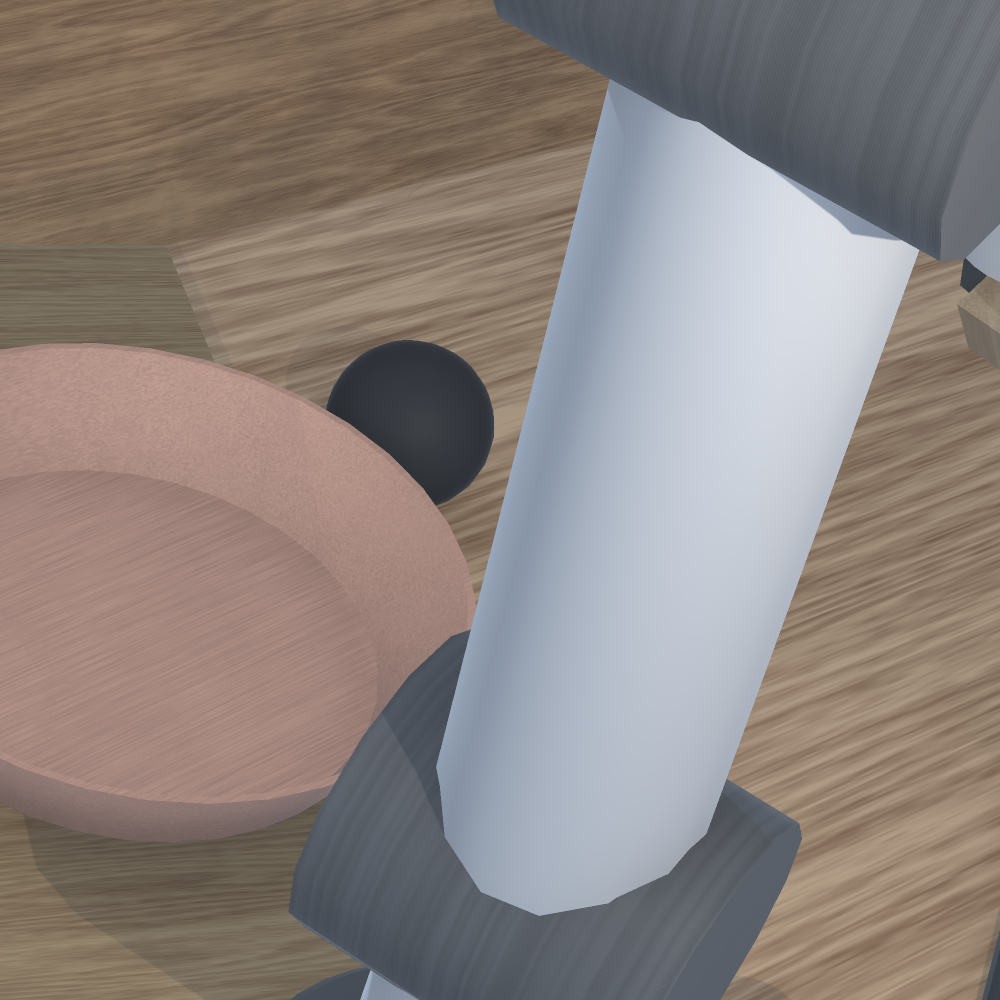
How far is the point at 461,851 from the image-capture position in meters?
0.867

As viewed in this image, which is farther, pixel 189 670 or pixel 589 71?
pixel 589 71

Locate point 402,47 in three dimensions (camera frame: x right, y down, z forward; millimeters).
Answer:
(-59, -275, 1931)

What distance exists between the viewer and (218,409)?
1.223m

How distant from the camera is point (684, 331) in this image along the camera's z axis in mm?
702

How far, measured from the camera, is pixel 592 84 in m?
2.082

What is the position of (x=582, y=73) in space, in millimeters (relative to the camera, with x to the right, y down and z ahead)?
(54, -278, 2067)

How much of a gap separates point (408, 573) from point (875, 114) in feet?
1.920

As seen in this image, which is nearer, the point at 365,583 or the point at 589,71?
the point at 365,583

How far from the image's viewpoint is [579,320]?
0.725m

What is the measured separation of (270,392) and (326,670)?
11.9 cm

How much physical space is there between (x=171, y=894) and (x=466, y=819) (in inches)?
9.52

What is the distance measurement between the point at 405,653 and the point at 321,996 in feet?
0.625

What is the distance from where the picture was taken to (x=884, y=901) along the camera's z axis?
116.0cm

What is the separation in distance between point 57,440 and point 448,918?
0.399 metres

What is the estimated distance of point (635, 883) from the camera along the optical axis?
2.810 feet

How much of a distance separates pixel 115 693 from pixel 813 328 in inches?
19.33

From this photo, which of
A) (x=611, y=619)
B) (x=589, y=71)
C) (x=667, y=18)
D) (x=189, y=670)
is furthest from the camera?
(x=589, y=71)

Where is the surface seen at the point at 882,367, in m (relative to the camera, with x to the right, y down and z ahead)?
(0.171, -0.059, 1.421)

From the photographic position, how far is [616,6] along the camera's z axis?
0.643m

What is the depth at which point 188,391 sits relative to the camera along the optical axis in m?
1.222

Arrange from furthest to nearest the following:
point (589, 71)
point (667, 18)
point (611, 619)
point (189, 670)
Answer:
point (589, 71), point (189, 670), point (611, 619), point (667, 18)

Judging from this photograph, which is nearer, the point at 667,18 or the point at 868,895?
the point at 667,18
